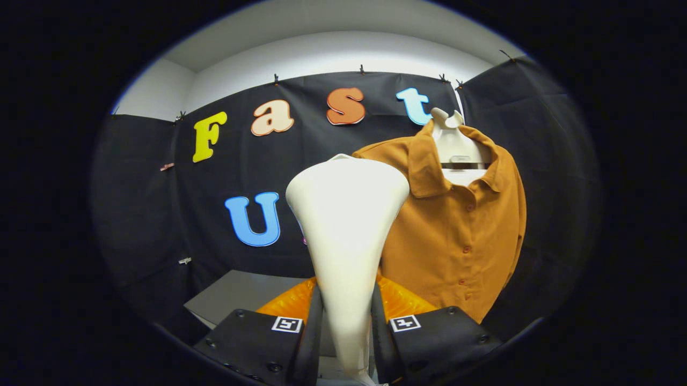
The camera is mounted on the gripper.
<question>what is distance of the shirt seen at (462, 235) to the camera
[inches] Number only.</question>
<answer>11.0</answer>
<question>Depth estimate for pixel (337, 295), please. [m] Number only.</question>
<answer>0.100</answer>
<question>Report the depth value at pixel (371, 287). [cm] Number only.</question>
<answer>10.6</answer>
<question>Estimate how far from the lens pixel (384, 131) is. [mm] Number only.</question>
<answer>812</answer>
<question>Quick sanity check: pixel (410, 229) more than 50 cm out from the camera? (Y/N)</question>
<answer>N</answer>
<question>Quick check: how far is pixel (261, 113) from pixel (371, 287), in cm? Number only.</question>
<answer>101.3</answer>
